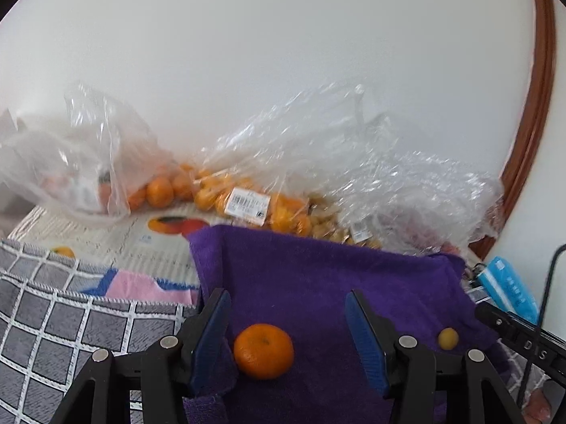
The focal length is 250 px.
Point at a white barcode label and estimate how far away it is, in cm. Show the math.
Location: (246, 204)
Endpoints: (227, 200), (267, 211)
Size in the image = √((267 - 227)² + (211 - 200)²) = 41 px
Real size ≈ 5.4 cm
Distance = focal length · real size / size in the image = 250 · 5.4 / 41 = 32.9 cm
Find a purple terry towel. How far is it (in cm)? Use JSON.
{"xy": [320, 412], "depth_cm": 14.1}
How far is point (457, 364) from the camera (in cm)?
6.0
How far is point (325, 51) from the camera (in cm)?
30.1
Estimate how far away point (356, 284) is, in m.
0.276
